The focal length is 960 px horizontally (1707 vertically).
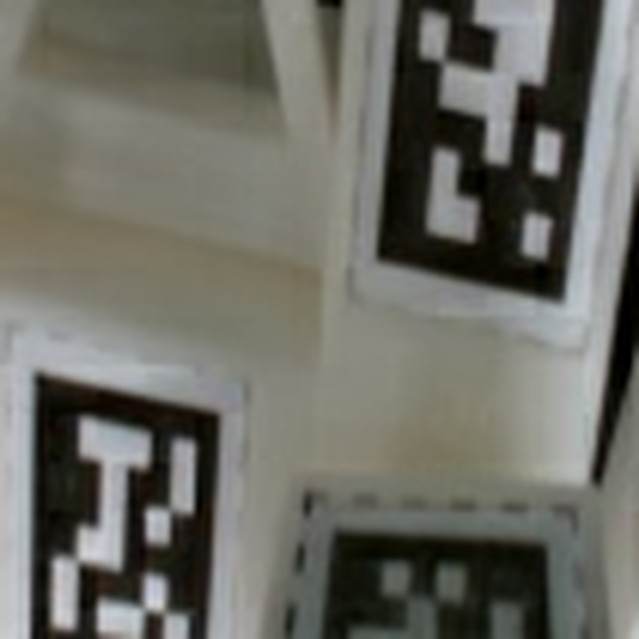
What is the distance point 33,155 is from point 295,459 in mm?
34

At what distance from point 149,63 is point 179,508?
0.029 m

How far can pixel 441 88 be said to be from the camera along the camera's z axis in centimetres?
9.6

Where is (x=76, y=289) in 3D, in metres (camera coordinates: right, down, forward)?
(-0.026, -0.002, 0.102)

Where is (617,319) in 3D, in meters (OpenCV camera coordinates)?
(0.064, 0.000, 0.203)

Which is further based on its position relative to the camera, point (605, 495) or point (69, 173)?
point (605, 495)

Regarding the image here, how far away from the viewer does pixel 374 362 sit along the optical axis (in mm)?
102

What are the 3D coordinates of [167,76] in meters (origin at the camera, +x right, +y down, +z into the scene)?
(-0.017, -0.016, 0.110)

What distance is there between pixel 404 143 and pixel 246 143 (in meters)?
0.018

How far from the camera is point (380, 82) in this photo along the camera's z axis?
9.6cm

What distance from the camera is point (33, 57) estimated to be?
0.350 feet

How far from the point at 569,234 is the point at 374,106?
0.071 feet

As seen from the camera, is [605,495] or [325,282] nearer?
[325,282]

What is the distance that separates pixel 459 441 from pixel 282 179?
2.5 cm

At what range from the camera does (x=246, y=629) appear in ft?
0.355

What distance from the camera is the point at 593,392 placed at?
10.3 cm

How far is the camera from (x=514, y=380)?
0.102 metres

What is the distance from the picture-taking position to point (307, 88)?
0.347 ft

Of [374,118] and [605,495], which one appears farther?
[605,495]

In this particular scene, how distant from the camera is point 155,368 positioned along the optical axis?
4.01 inches

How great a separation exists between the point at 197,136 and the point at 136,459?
0.021 m
